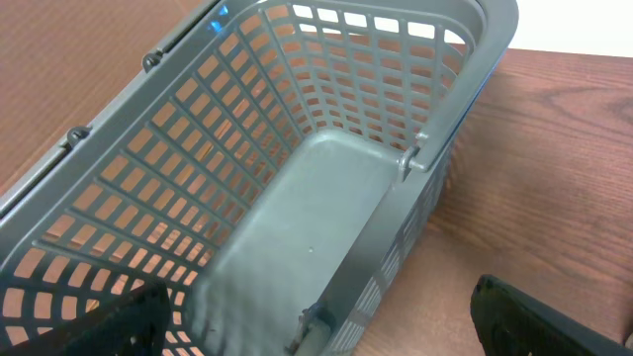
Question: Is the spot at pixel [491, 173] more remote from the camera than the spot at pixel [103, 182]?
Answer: yes

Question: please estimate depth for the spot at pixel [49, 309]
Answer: 29.3 centimeters

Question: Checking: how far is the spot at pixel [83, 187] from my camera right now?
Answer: 29.7 centimeters

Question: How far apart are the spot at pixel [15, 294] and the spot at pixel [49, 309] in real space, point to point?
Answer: 3.1 centimeters

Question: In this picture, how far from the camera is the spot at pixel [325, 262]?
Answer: 43.2 centimeters

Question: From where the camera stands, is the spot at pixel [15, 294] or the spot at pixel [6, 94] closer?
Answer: the spot at pixel [15, 294]

